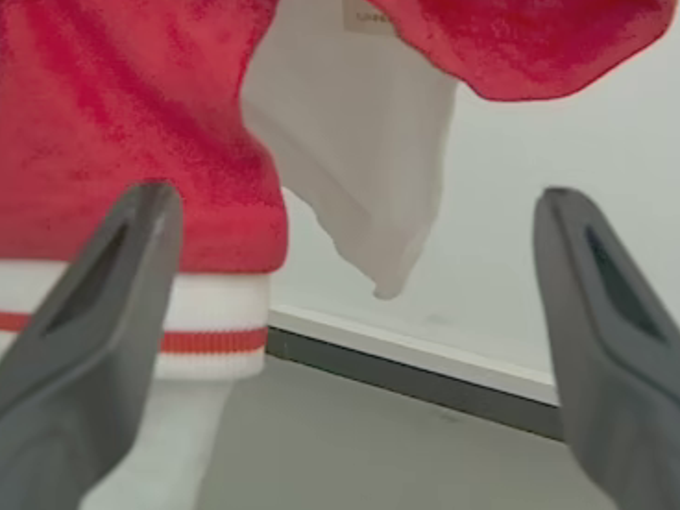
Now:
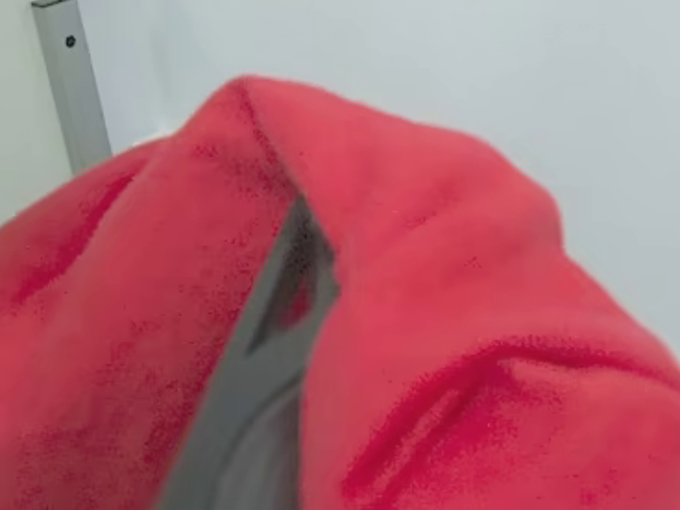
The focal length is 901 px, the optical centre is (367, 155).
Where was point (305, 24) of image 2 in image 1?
hidden
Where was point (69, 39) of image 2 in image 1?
out of view
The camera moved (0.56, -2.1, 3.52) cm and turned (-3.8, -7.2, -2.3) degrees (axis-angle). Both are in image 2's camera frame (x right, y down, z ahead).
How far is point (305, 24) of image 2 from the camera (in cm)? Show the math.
In image 1: hidden, so can't triangulate
Depth by eye: about 92.2 cm
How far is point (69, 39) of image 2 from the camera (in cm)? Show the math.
In image 1: out of view, so can't triangulate
Depth by eye: about 88.0 cm
